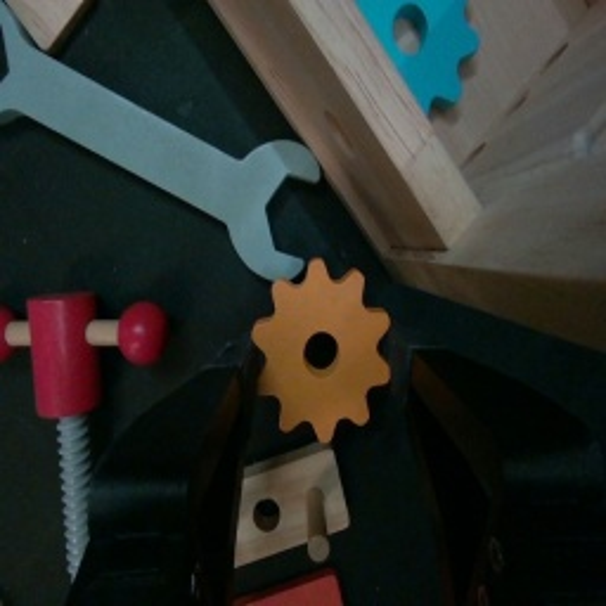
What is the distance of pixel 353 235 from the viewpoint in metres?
0.16

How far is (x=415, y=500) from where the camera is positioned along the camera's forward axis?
0.577ft
